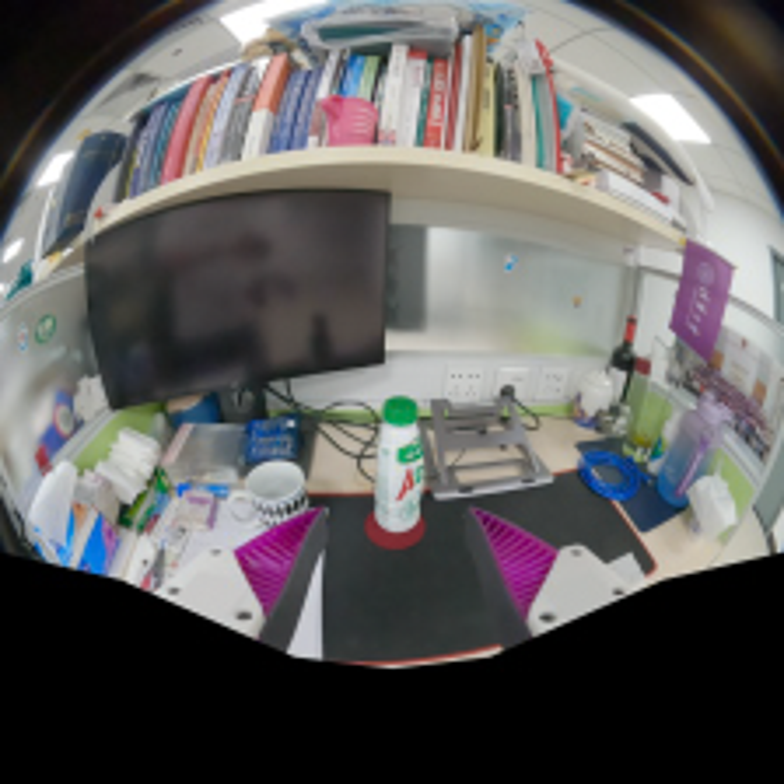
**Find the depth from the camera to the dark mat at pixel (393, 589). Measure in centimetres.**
about 32.3 centimetres

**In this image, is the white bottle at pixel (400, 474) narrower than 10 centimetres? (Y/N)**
Y

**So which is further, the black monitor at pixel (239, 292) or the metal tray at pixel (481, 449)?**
the metal tray

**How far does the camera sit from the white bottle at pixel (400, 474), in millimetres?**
about 359 millimetres

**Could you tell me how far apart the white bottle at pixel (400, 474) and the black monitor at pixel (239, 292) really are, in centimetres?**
about 35.8 centimetres

